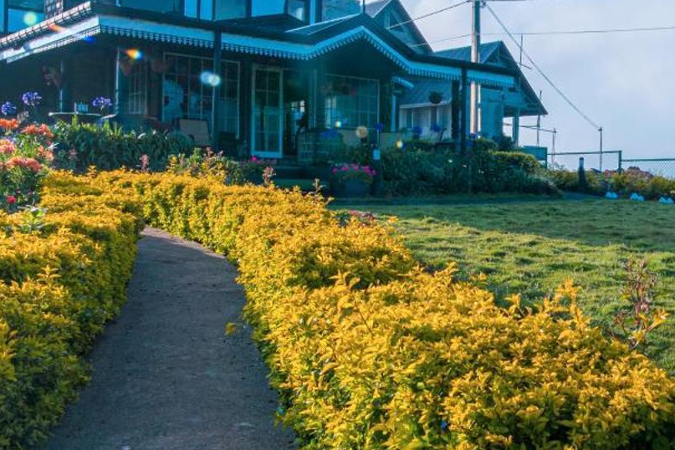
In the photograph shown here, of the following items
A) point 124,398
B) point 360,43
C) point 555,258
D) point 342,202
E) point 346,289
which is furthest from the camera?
point 360,43

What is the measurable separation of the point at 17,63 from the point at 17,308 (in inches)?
850

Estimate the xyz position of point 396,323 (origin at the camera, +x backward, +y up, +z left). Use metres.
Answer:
(-3.49, -0.44, -0.28)

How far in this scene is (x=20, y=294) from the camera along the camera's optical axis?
5.17 metres

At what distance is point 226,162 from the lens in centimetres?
1598

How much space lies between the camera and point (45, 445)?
5004mm

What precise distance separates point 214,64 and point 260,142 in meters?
3.34

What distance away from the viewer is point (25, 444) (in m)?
4.85

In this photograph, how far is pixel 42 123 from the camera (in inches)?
779

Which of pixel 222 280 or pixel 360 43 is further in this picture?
pixel 360 43

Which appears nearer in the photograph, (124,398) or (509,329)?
(509,329)

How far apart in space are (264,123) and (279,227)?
50.2ft

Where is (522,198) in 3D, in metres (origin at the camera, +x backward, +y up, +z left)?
(-17.94, 0.62, -4.41)

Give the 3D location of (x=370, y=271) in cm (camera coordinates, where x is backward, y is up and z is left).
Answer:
(-512, -30, -24)

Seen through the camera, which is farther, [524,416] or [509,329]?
[509,329]

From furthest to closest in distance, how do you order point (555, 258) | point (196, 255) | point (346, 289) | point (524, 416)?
1. point (196, 255)
2. point (555, 258)
3. point (346, 289)
4. point (524, 416)

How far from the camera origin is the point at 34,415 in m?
4.93

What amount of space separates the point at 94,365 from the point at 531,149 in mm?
27481

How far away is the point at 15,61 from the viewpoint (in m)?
23.1

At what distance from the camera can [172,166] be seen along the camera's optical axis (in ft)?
49.8

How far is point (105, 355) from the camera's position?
651 centimetres

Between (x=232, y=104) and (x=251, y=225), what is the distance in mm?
14722

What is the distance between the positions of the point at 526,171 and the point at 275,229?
46.4 ft
